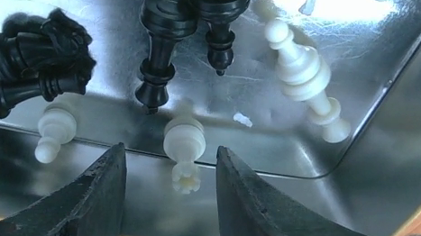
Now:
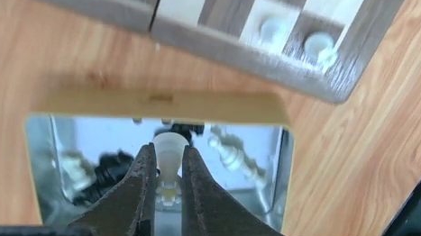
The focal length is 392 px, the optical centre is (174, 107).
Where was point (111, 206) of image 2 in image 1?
on the gripper
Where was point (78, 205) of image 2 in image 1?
out of view
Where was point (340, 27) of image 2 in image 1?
out of view
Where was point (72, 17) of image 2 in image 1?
out of view
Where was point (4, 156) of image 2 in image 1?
out of view
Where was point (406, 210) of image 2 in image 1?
out of view
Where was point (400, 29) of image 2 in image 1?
out of view
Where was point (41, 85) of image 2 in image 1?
out of view
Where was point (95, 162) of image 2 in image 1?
out of view
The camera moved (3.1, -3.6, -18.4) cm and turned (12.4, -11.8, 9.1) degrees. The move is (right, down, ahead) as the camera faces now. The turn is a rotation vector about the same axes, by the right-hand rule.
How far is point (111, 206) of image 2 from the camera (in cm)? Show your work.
Same point in image 1: it moves with the camera, so can't triangulate
Depth by eye ~ 8.7 cm
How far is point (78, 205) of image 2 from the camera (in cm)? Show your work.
Same point in image 1: out of view, so can't triangulate
Depth by eye ~ 35.2 cm
